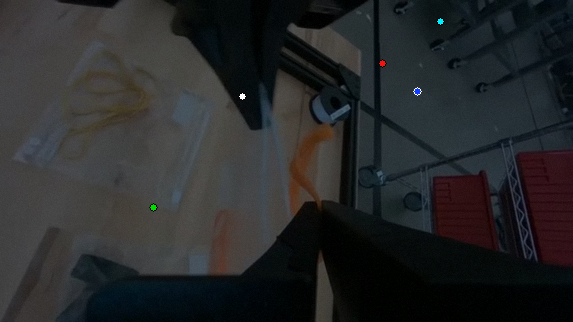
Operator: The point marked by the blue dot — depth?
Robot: around 237.4 cm
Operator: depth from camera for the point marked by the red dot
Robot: around 219.3 cm
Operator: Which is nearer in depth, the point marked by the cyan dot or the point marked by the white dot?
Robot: the point marked by the white dot
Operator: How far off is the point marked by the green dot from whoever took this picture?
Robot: around 32.3 cm
